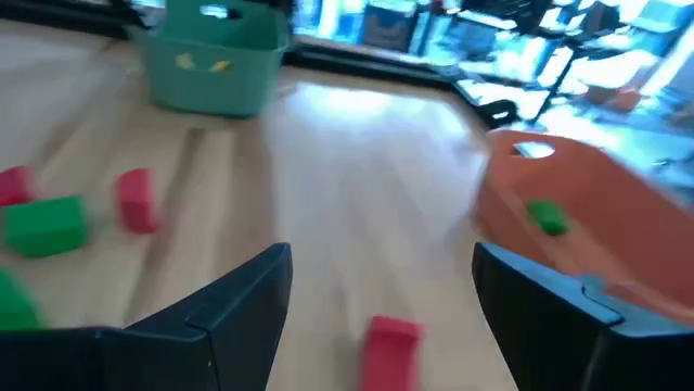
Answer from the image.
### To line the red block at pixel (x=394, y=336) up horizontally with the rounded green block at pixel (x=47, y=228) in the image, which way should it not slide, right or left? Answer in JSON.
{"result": "right"}

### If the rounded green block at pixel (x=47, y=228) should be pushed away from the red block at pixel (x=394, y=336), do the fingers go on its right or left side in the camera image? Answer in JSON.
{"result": "right"}

